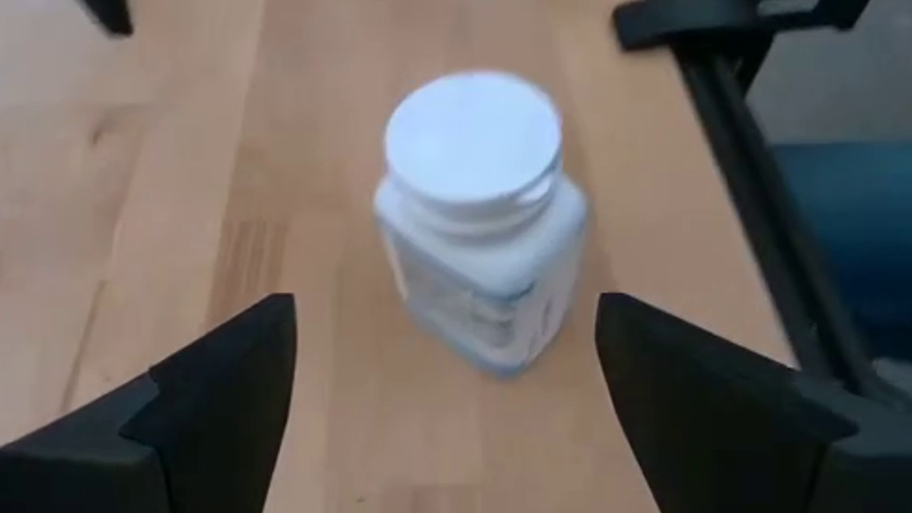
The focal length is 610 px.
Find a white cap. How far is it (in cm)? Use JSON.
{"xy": [472, 137], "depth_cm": 13.1}
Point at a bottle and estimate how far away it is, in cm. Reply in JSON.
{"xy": [482, 204], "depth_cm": 12.4}
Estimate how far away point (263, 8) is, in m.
0.315
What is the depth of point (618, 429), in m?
0.170
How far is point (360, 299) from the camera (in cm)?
20.7
